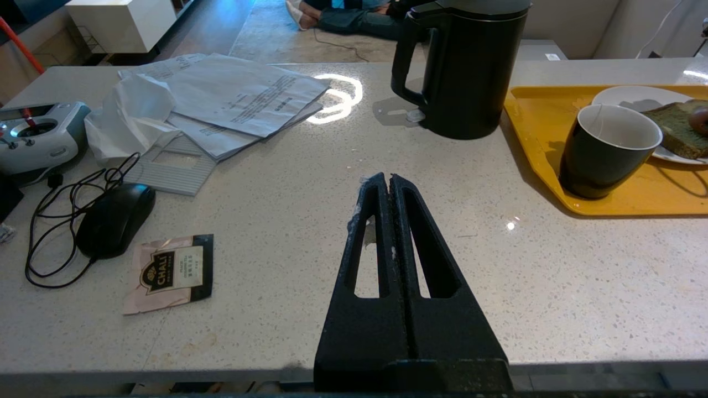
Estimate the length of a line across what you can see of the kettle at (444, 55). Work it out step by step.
True size ≈ 16.8 cm
Opposite edges: (397, 43), (510, 74)
Apparent size = sqrt((510 - 397)^2 + (74 - 43)^2) = 117 px
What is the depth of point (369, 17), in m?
2.641
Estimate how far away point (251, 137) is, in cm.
56.0
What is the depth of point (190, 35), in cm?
278.9
